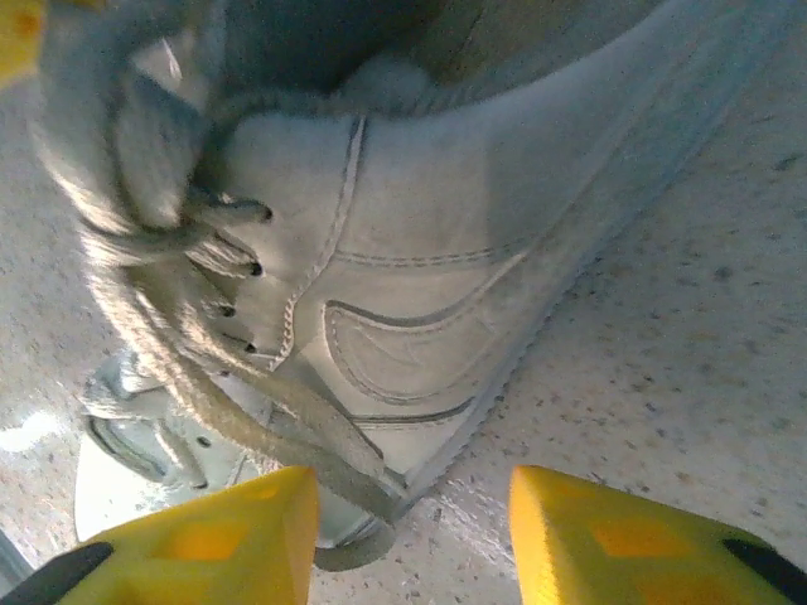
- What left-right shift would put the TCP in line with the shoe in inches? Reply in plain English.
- 0.5 in to the left.
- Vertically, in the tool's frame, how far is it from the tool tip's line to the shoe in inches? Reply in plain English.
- Looks like 1.8 in up.
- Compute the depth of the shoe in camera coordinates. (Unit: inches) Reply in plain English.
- 3.0 in from the camera.
